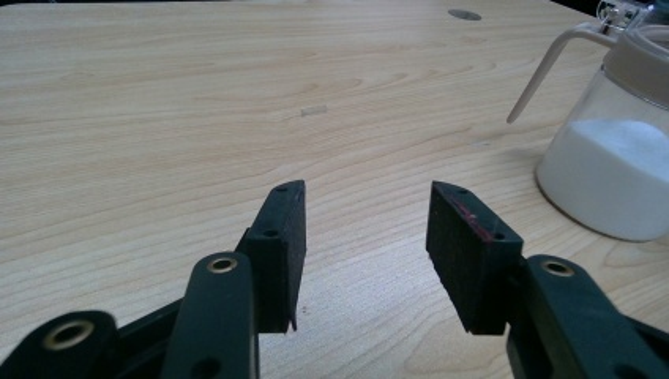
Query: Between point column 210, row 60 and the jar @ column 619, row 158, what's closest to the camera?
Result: The jar @ column 619, row 158
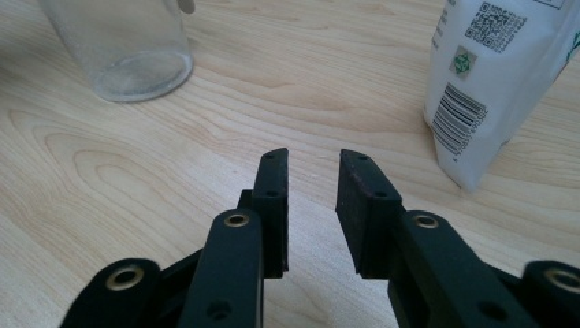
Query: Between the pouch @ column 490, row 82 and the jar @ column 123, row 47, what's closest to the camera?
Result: The pouch
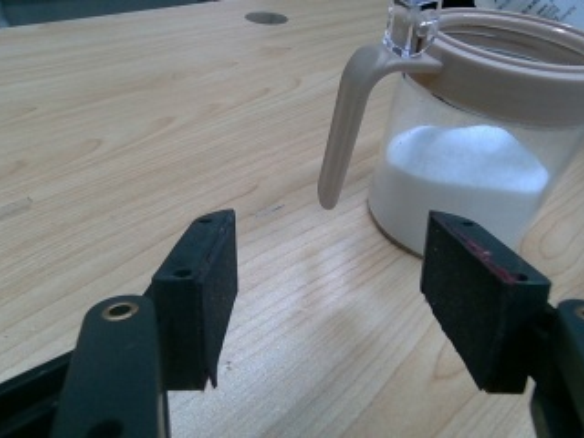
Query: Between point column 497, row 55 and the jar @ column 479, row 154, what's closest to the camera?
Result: Point column 497, row 55
